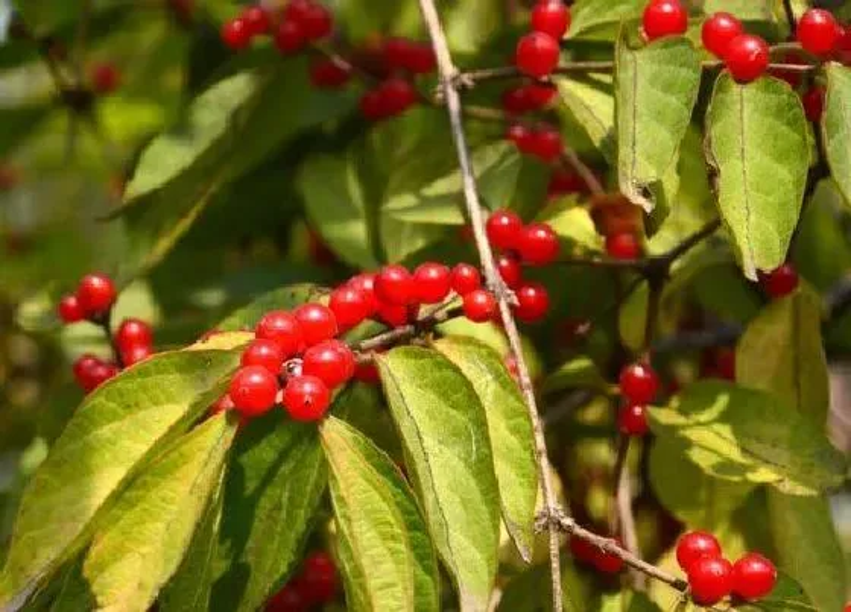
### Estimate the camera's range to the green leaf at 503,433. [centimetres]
32.4 centimetres.

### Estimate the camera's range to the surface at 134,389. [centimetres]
31.7 centimetres.

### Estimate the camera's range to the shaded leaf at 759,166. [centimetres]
32.9 centimetres.

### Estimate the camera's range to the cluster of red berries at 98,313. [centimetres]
38.2 centimetres.

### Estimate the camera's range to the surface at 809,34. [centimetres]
33.8 centimetres.

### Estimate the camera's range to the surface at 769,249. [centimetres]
32.3 centimetres.

